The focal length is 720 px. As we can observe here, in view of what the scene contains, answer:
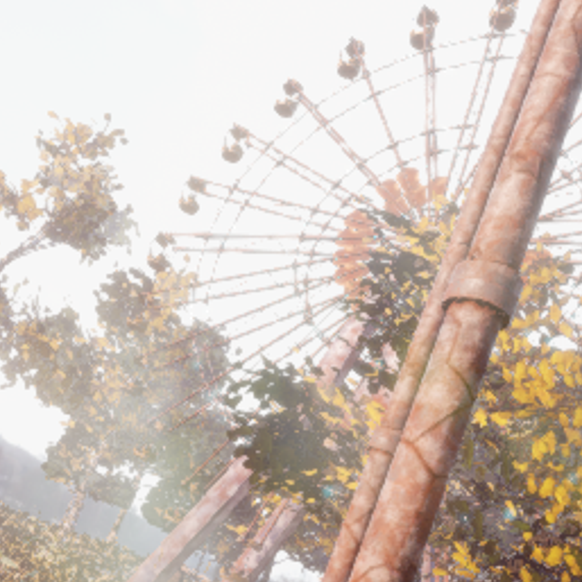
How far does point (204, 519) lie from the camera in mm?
38187

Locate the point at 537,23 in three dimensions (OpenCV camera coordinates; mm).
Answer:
(1617, -1800, 5456)

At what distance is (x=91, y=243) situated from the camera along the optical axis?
62.8 metres

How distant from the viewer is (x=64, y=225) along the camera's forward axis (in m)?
61.1

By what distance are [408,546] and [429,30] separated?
59.2m

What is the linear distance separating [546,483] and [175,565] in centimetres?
2413

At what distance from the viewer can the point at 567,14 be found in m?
2.74

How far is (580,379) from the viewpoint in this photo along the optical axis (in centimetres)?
2427

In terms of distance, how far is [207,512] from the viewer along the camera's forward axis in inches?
1509

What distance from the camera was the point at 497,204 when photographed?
244cm

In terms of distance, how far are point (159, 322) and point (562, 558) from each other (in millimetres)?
58652

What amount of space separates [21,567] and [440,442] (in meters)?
40.5

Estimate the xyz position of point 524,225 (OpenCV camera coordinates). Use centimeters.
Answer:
(69, -19, 239)

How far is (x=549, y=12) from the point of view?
548cm

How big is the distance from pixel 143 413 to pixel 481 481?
57131 mm

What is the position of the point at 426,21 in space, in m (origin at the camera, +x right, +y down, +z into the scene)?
(9.62, -20.17, 59.04)

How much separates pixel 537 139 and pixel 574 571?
19888mm

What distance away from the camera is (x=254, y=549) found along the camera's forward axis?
4039 cm
